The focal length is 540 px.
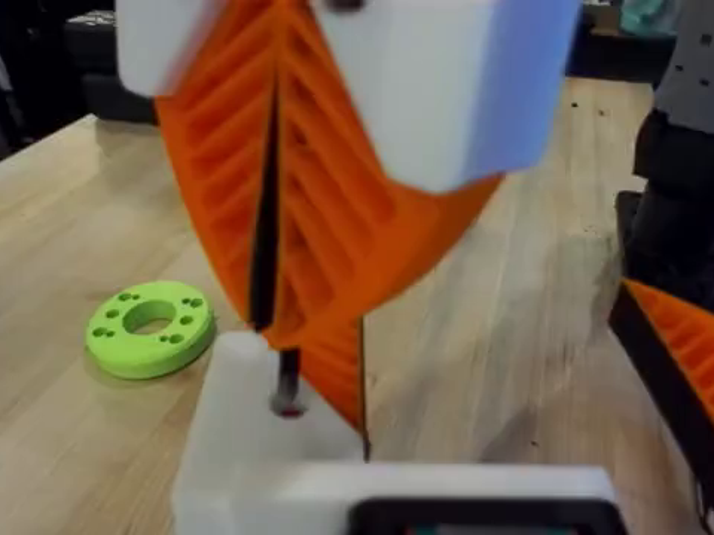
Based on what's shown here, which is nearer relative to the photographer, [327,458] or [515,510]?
[515,510]

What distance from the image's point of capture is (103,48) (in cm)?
68.8

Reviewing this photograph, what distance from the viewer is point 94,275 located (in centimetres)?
47.1

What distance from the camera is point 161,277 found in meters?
0.468

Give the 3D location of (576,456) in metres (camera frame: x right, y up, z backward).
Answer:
(0.132, -0.114, -0.324)

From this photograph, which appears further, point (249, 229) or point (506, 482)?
point (249, 229)

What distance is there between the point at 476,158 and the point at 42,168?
0.676 m

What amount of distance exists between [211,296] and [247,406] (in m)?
0.343

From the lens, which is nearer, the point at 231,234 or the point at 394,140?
the point at 394,140

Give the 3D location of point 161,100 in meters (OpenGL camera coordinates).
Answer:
(-0.051, 0.043, -0.141)

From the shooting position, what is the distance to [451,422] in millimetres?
344

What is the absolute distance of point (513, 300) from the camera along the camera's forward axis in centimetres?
43.9

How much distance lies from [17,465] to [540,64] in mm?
363

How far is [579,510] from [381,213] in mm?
62

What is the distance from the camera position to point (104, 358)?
36.7 centimetres

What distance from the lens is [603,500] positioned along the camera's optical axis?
81mm

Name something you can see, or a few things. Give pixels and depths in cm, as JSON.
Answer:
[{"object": "empty holder", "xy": [252, 433], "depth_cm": 11.6}]

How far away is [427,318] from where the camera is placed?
42.3cm
